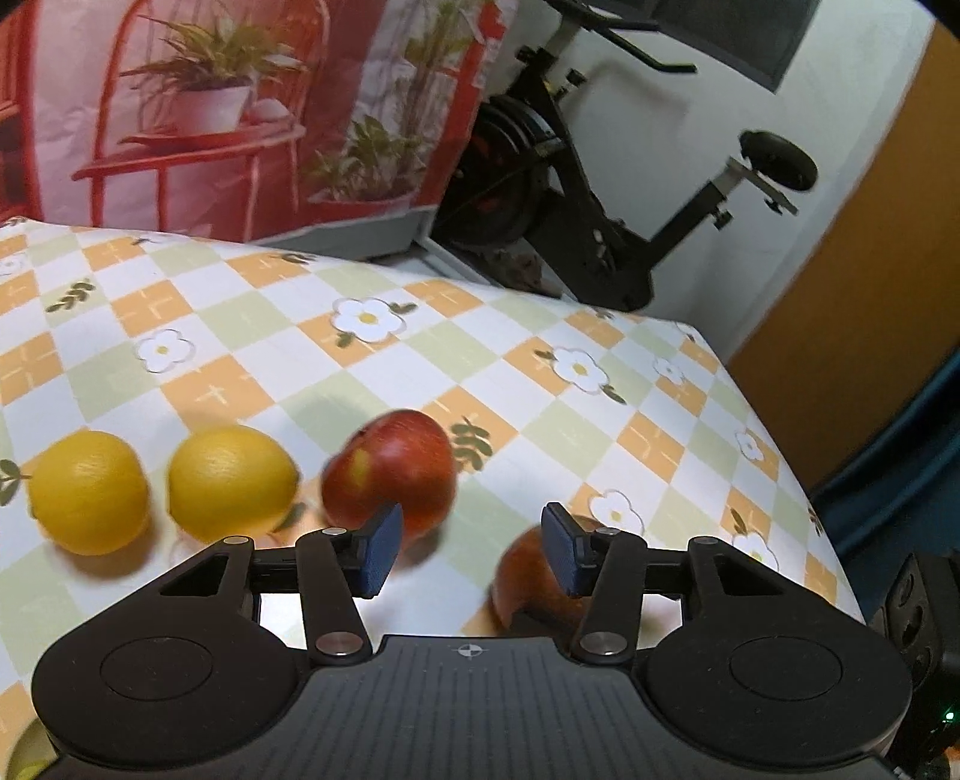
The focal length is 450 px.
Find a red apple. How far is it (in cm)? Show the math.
Location: (390, 465)
Endpoints: (333, 456), (456, 491)
Size in the image = √((456 − 333)² + (491 − 456)²) = 128 px
Real size ≈ 5.8 cm
Distance = focal length × real size ÷ size in the image = 450 × 5.8 ÷ 128 = 20.4 cm
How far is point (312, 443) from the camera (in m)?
0.24
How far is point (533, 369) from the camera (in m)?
0.36
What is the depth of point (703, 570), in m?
0.08
